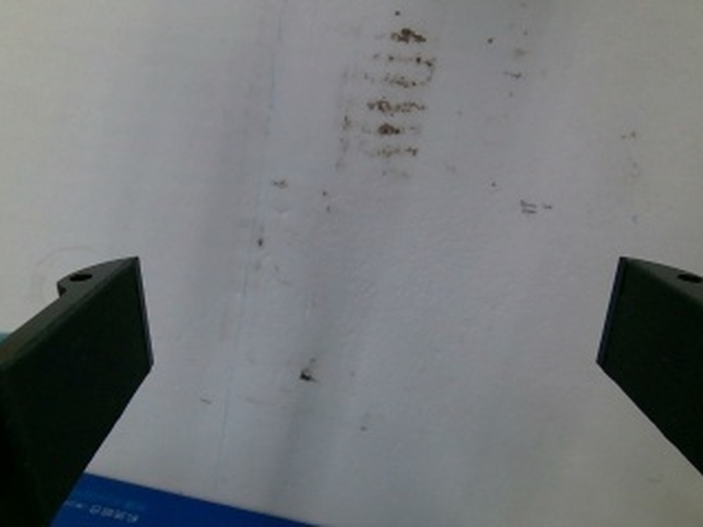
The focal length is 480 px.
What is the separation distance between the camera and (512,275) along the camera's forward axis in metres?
0.247

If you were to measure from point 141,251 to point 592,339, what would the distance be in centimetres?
24.0

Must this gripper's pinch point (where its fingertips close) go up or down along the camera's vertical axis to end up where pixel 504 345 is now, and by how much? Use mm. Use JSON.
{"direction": "down", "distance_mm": 35}

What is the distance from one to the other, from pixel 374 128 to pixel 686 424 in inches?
7.45

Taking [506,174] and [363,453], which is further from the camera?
[363,453]

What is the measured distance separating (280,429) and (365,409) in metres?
0.048

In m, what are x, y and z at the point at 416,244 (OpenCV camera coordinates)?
(0.033, -0.010, 0.245)

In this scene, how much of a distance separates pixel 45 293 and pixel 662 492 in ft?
1.152

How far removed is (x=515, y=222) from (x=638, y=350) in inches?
6.31

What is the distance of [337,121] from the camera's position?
0.238 metres

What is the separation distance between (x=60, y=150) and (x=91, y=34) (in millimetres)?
61

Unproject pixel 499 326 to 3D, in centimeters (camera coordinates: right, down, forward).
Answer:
(7.7, 3.2, 25.0)

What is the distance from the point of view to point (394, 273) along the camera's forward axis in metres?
0.247

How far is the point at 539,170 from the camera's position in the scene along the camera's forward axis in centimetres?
24.0

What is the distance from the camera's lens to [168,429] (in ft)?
0.854

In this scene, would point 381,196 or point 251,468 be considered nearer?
point 381,196

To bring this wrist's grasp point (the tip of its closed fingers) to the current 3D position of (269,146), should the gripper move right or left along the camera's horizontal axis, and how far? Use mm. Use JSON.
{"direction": "left", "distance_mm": 47}

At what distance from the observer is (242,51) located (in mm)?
234

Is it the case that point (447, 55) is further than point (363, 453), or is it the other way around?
point (363, 453)

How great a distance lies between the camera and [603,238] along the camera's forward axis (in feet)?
0.800

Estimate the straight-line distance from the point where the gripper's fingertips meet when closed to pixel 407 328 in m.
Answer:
0.142

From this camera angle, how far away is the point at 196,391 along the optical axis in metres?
0.257

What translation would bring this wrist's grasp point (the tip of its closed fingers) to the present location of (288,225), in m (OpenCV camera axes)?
(-0.037, -0.027, 0.131)

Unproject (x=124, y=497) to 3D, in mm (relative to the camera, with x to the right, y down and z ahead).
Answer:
(-128, 132, 262)

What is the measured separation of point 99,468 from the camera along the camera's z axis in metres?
0.264
